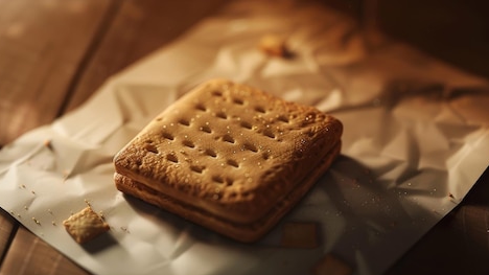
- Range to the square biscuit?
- The square biscuit sits about 0.337 meters away.
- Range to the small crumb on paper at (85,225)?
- The small crumb on paper at (85,225) sits about 0.330 meters away.
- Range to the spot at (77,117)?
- The spot at (77,117) sits about 0.388 meters away.
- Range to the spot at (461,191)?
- The spot at (461,191) sits about 0.346 meters away.
